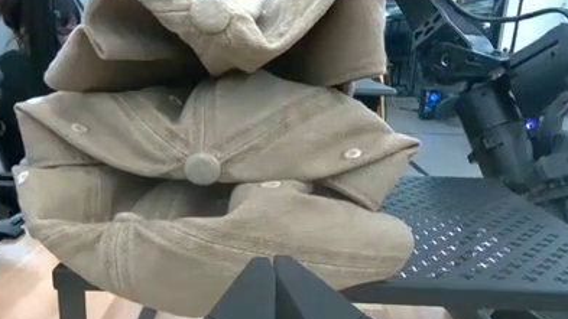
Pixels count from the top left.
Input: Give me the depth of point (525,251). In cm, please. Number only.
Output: 28.1
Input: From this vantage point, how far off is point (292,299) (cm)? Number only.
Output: 8.2
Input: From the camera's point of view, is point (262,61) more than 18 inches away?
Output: no
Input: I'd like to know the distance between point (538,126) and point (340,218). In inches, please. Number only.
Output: 14.9
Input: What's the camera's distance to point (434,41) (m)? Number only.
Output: 0.541
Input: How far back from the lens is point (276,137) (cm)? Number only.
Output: 21.3
